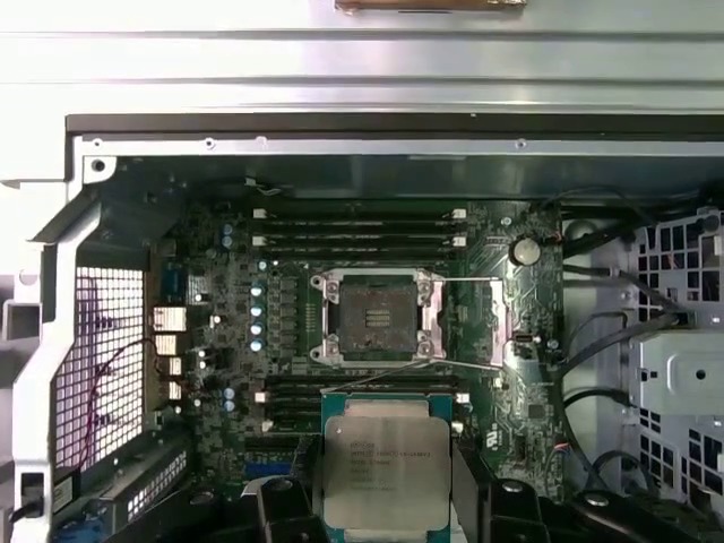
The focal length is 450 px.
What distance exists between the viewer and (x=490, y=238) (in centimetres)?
34.7

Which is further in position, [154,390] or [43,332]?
[154,390]

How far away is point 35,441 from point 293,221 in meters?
0.211

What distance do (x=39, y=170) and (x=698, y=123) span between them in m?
0.292

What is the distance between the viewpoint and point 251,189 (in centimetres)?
32.0

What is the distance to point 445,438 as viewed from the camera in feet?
0.497

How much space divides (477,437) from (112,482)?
0.817ft

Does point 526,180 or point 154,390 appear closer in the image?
point 526,180

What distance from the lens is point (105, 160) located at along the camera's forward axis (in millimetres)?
199

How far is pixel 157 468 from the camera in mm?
288

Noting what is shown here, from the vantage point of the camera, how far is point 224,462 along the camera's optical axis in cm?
34.4

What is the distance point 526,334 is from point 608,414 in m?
0.103

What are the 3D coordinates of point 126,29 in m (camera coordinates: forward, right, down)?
(0.366, -0.194, -0.205)

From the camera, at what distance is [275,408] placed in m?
0.339

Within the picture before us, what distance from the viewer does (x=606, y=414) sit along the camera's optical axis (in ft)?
1.174

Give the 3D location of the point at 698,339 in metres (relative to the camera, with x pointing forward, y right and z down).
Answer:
(0.263, 0.201, 0.037)

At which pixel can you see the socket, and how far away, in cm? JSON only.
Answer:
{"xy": [379, 319], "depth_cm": 34.3}

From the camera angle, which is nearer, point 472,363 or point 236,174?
point 236,174
